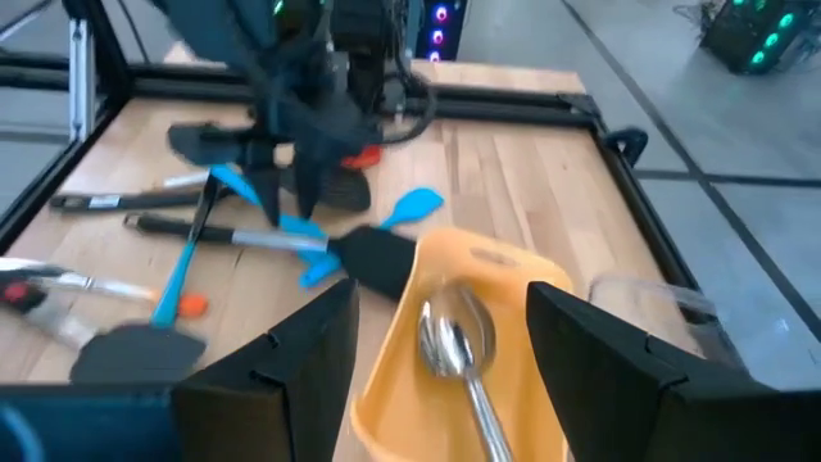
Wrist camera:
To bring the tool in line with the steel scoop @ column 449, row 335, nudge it right.
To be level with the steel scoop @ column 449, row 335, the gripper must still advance 210 mm.
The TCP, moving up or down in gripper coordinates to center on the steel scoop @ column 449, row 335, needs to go 158 mm down.
